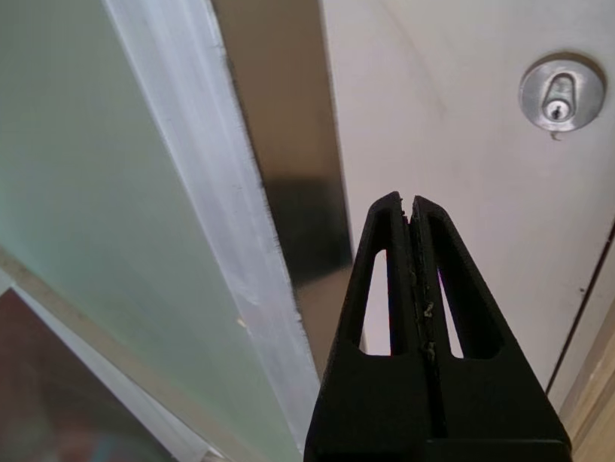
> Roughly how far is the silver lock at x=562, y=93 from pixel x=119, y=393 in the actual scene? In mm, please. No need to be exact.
935
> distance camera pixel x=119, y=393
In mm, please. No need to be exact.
964
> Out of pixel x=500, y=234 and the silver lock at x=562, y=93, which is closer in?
silver lock at x=562, y=93
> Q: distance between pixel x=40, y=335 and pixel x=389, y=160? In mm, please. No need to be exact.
648
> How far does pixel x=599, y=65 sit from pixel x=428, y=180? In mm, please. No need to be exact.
148
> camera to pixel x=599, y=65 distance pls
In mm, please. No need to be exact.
252
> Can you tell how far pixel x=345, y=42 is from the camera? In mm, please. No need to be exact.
331
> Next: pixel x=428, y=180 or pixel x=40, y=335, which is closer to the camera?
pixel x=428, y=180
